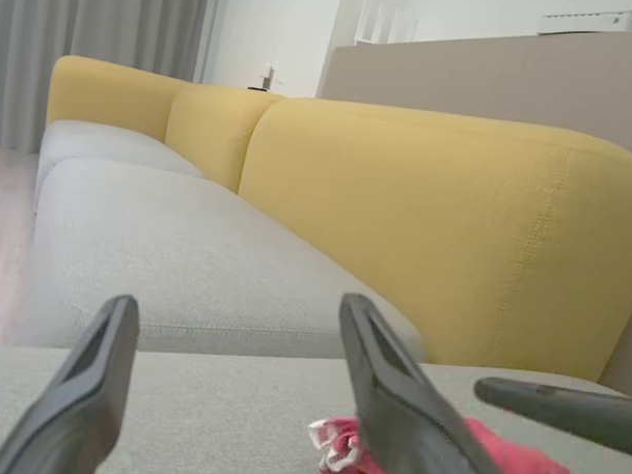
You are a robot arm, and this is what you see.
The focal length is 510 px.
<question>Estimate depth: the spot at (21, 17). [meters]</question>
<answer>Approx. 3.05 meters</answer>
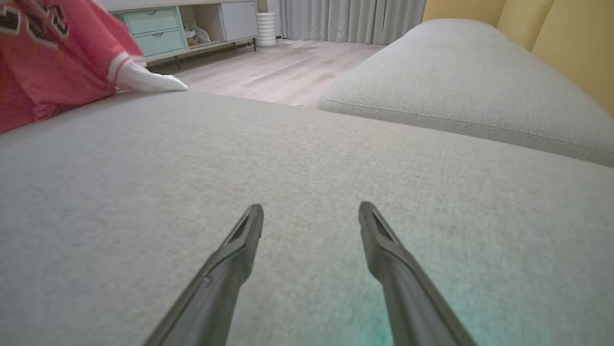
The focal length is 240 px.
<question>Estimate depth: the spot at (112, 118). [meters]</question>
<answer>Approx. 0.30 meters</answer>
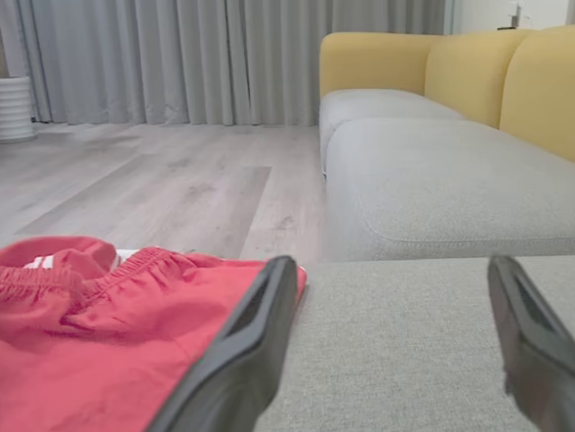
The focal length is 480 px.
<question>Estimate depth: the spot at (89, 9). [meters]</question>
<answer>Approx. 3.69 meters</answer>
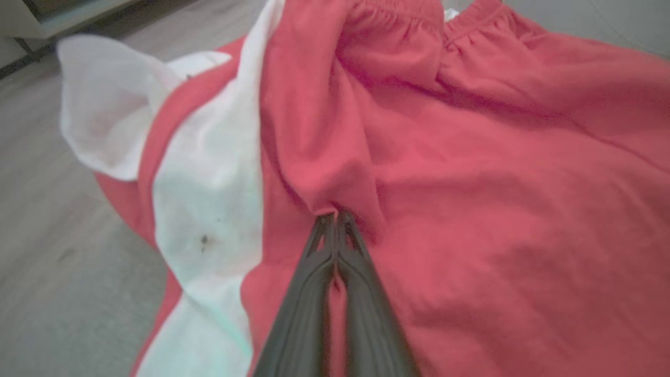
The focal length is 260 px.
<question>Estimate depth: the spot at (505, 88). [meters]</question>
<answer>Approx. 0.12 meters</answer>
